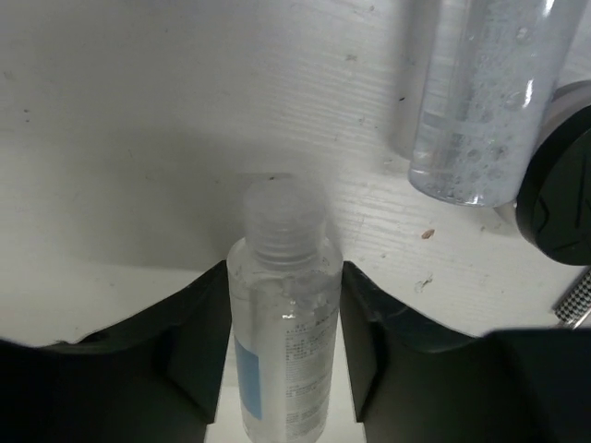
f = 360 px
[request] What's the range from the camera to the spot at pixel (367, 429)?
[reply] Its depth is about 0.085 m.
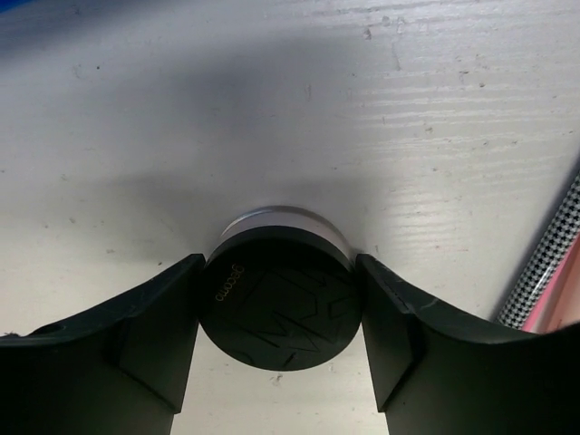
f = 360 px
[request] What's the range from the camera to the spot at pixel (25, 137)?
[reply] Its depth is about 0.136 m.
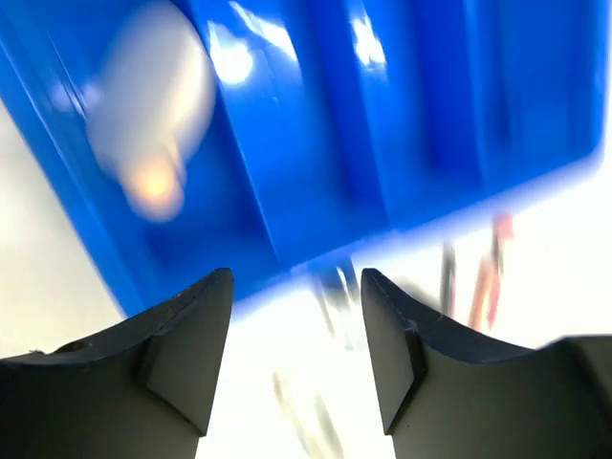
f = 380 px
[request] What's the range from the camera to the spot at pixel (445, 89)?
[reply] Its depth is about 0.279 m.
